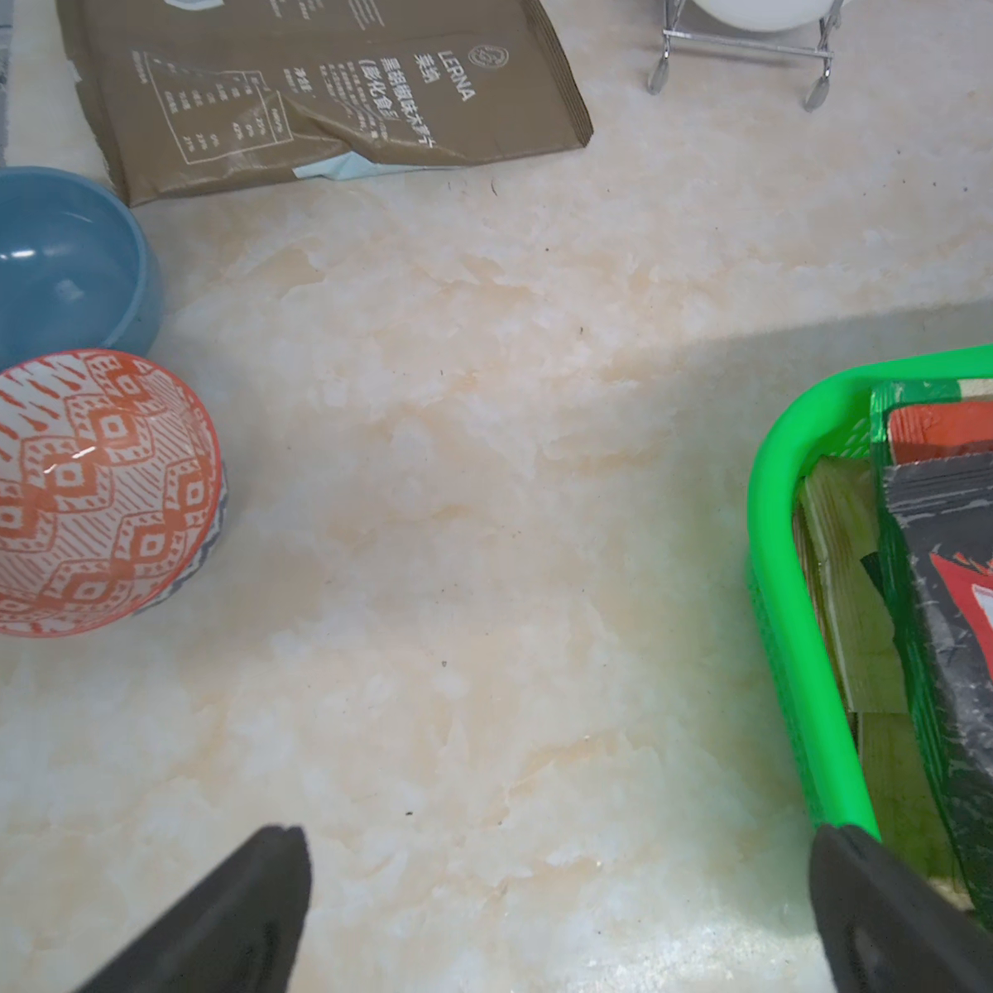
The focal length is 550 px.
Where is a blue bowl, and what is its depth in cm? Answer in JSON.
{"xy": [19, 271], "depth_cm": 28.6}
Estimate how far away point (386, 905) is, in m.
0.245
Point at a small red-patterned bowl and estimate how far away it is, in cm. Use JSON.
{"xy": [69, 491], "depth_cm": 25.7}
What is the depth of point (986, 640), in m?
0.197
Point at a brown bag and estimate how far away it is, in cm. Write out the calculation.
Pixel: (228, 94)
Opposite edges: (81, 102), (582, 102)
Apparent size = 582 − 81 = 501 px
Physical size ≈ 28.1 cm
Distance from the camera = focal length × physical size / apparent size = 550 × 28.1 / 501 = 30.8 cm
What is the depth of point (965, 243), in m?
0.363
